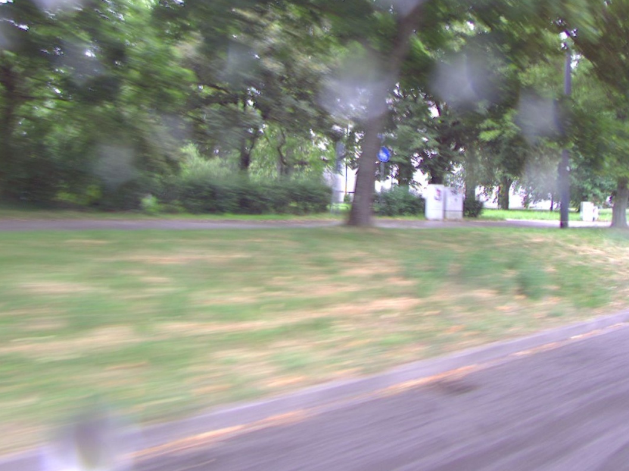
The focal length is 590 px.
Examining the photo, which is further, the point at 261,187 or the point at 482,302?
the point at 261,187

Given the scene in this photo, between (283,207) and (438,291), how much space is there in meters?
13.9

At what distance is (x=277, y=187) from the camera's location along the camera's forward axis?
69.1ft

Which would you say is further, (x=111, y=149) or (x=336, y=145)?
(x=336, y=145)

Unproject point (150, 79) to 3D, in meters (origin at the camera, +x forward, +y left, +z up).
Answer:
(17.13, 4.88, 4.45)

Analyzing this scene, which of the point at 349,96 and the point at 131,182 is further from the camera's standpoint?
the point at 349,96

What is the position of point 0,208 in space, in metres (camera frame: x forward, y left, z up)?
(15.27, 8.34, 0.68)

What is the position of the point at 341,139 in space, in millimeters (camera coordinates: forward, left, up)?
(22462, -985, 3537)

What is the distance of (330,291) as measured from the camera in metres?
7.55

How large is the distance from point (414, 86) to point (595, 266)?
5.62m

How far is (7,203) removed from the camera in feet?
53.2

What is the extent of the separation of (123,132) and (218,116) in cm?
347

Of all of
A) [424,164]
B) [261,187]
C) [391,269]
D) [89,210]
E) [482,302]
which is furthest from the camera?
[424,164]

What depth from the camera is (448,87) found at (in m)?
13.3

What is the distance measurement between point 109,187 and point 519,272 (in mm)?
12555

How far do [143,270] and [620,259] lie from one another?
10.5 m

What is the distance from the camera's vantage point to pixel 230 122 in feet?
74.0

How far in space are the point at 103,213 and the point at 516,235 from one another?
11.0 m

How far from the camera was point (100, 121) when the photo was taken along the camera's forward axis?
18.7 meters

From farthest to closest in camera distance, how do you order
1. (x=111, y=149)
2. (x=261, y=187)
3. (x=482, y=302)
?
(x=261, y=187) > (x=111, y=149) > (x=482, y=302)

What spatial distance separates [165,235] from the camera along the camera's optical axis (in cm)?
947

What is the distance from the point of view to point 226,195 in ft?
64.7

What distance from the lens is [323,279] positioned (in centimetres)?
808
